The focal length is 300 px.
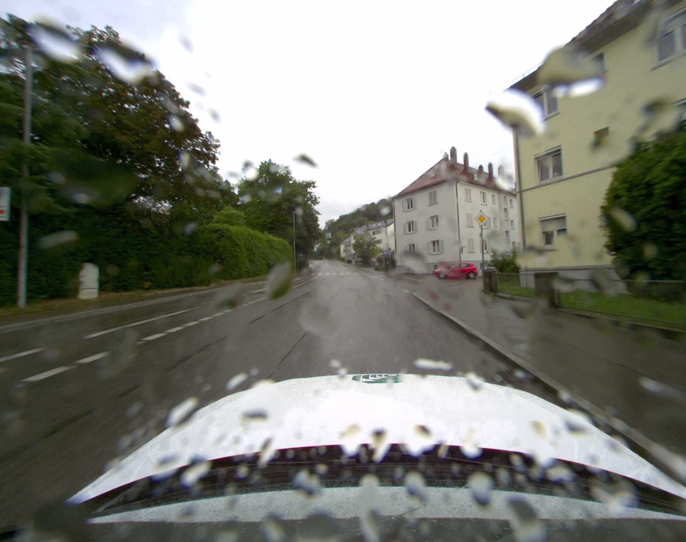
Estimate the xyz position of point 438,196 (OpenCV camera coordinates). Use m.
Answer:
(10.53, -8.10, 32.10)

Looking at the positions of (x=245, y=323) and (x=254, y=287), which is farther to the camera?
(x=254, y=287)

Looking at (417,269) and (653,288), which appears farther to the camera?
(417,269)

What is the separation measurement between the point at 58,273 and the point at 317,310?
28.9 feet

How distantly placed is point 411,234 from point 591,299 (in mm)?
28898

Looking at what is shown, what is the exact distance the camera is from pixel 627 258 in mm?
6676

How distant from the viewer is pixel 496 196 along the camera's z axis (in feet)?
114

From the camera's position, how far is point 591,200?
10506mm

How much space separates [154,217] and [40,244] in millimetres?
4687

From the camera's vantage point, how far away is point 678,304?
13.9 feet

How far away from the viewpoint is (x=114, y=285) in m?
13.6

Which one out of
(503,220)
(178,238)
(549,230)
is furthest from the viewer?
(503,220)

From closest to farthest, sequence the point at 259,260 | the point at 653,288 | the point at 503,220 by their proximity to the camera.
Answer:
the point at 653,288, the point at 259,260, the point at 503,220

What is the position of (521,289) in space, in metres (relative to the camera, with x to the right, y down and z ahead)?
(6.38, 0.65, 10.29)

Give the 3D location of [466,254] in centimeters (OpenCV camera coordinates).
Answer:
(1309, -170, 3092)

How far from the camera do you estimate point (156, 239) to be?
15328 millimetres

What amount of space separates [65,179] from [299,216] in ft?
108

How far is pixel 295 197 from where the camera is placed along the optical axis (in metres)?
40.8

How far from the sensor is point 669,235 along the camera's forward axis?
5.90 m

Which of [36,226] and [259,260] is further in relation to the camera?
[259,260]

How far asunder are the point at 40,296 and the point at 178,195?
6.80 m

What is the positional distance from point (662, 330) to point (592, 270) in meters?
7.61

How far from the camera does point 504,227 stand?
114 feet
